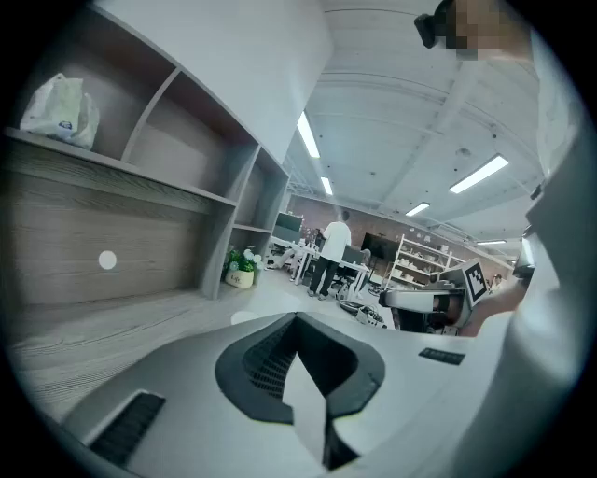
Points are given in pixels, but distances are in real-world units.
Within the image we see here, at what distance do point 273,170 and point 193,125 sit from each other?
0.369m

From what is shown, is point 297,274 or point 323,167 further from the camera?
point 323,167

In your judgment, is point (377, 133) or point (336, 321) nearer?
point (336, 321)

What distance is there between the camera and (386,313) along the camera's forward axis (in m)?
2.353

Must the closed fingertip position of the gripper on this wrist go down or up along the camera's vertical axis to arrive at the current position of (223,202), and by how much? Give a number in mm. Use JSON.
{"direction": "up", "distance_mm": 154}

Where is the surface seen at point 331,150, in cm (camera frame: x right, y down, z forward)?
(70.6, -189.2, 272.1)

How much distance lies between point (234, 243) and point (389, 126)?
256.9 centimetres

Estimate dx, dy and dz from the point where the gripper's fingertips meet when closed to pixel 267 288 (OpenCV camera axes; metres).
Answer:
(-0.171, 0.208, 0.576)

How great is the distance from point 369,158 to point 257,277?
314.6 cm

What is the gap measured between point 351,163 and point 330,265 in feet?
7.866

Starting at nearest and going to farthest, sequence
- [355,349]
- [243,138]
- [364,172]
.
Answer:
[355,349], [243,138], [364,172]

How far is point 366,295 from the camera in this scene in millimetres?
3368

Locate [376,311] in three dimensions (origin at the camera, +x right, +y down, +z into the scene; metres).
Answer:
(1.411, 1.342, 2.204)

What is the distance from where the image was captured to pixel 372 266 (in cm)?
520.6

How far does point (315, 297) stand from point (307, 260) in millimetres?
811

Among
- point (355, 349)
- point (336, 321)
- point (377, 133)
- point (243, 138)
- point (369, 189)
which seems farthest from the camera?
point (369, 189)

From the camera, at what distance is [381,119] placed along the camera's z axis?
1.498 m

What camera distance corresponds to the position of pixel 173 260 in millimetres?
370

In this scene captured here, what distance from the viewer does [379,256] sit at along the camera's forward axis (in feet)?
16.351

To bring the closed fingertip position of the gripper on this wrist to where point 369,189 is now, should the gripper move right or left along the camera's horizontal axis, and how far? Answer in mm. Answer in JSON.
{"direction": "right", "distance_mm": 2182}

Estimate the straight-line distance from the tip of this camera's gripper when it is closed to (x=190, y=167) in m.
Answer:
0.482

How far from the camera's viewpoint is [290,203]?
556.8 cm

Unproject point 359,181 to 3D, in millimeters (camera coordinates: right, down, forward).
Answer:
(1732, -1614, 3678)

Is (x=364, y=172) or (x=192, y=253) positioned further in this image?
(x=364, y=172)

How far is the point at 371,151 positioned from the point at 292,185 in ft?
10.198

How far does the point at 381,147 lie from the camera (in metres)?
2.093

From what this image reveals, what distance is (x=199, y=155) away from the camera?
343 millimetres
